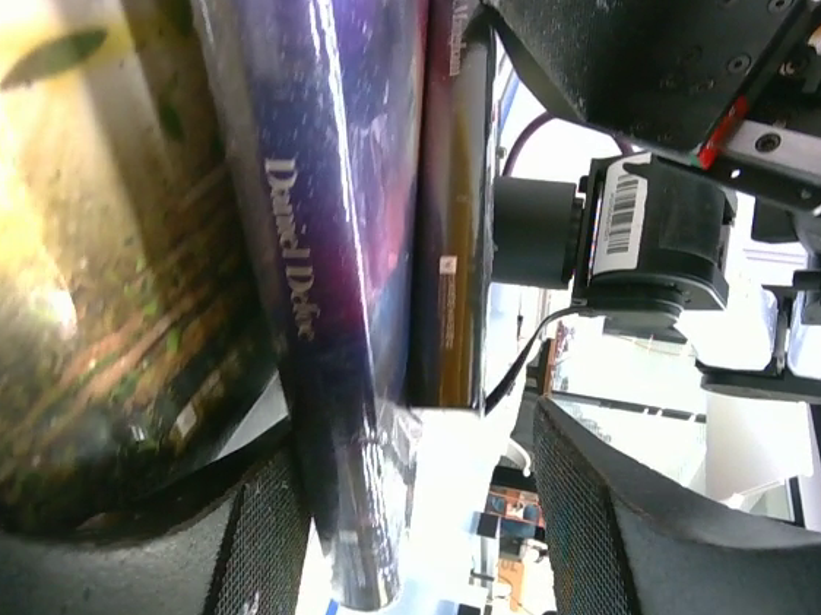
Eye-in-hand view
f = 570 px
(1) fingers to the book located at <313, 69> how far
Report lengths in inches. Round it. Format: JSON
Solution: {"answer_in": 4}
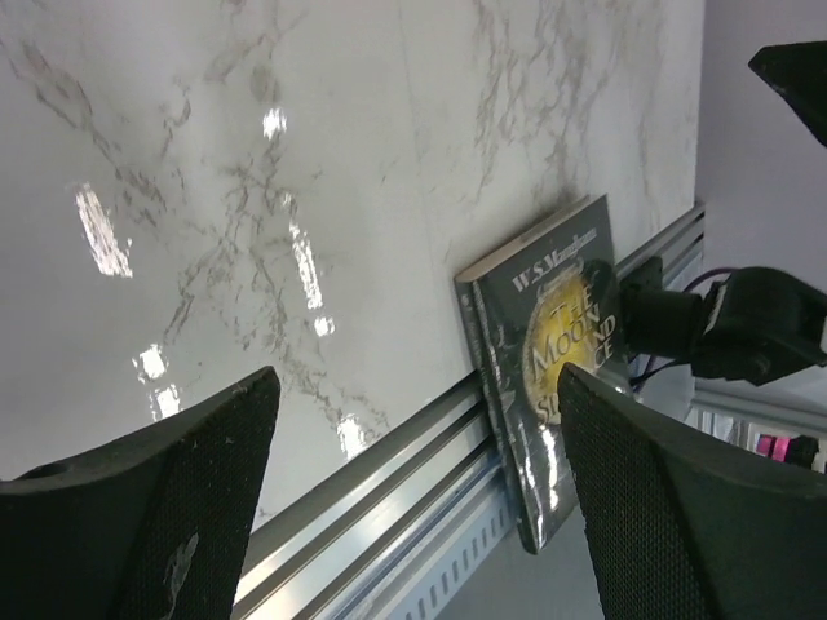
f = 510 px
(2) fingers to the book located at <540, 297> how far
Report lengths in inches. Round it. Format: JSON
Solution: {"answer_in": 7}
